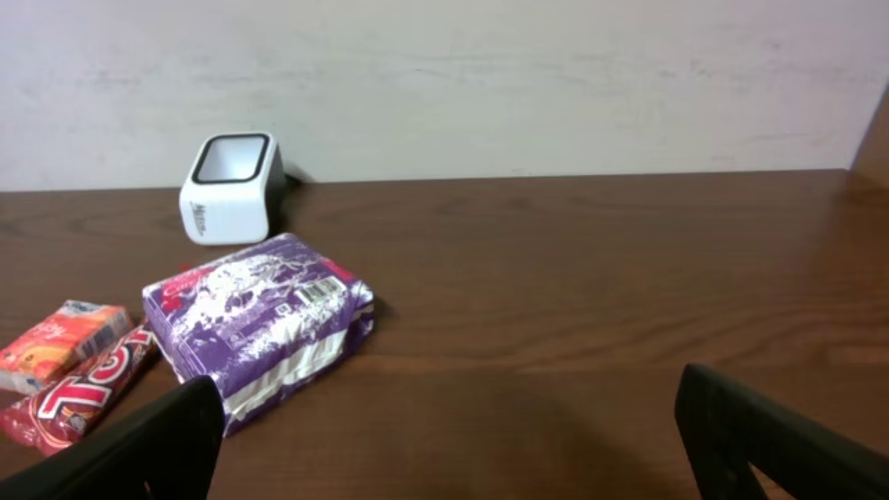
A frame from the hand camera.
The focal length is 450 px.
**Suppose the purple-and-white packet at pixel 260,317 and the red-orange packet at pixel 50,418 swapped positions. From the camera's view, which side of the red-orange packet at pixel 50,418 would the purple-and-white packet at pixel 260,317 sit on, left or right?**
left

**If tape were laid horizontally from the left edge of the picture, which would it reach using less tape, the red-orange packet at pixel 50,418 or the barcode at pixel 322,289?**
the red-orange packet

